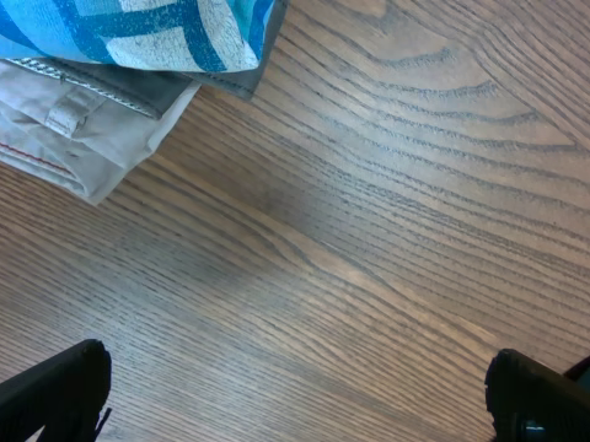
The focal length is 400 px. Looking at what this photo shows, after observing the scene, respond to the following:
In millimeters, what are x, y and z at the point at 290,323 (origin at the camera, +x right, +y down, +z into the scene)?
(-3, 60, 234)

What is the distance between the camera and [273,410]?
0.248m

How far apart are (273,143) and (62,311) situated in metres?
0.149

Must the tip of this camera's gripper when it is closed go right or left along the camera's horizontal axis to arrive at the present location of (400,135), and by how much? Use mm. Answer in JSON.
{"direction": "right", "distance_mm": 55}

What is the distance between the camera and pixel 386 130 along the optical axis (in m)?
0.210

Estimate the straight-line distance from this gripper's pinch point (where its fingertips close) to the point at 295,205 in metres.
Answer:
0.128

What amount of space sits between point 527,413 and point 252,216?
15.9 cm

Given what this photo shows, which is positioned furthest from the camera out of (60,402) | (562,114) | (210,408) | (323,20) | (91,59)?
(210,408)

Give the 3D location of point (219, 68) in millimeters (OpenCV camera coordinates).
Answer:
(-24, -49, 129)

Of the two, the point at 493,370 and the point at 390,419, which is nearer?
the point at 493,370

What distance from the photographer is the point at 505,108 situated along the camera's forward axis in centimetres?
21.2

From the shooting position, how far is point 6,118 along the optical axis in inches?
6.77

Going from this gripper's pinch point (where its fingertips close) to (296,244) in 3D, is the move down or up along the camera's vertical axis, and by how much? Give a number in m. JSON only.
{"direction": "up", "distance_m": 0.021}

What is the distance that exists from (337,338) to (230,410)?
0.081 metres

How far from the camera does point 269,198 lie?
214 millimetres

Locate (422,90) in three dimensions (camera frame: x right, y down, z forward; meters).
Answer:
(0.066, -0.068, 0.206)

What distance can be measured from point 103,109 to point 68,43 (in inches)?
1.54

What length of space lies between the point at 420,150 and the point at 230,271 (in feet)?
0.405

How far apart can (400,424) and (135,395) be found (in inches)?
6.61

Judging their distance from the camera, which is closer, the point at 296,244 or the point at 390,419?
the point at 296,244

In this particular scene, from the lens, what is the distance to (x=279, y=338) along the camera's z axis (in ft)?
0.773

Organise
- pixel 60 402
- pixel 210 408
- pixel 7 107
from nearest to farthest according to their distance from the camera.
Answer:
pixel 60 402 → pixel 7 107 → pixel 210 408

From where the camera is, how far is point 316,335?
0.778 feet

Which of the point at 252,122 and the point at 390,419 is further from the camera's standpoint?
the point at 390,419

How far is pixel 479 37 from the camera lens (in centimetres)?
20.2

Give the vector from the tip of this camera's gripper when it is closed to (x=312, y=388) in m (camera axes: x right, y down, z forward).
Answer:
(0.010, 0.070, 0.151)

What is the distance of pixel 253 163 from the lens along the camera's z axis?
0.684ft
